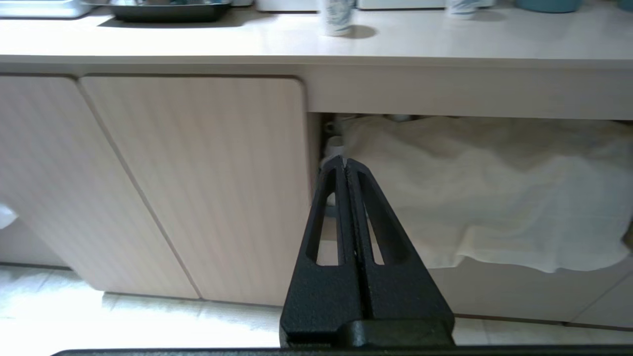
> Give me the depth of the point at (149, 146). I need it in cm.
approx. 65.9 centimetres
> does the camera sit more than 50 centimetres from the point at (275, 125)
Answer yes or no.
yes
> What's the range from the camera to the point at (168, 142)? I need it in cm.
approx. 64.8 centimetres
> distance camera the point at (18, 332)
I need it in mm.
approx. 1123 millimetres
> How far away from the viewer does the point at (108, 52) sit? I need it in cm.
approx. 54.7 centimetres
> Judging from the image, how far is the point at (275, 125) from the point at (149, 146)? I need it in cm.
approx. 27.8 centimetres
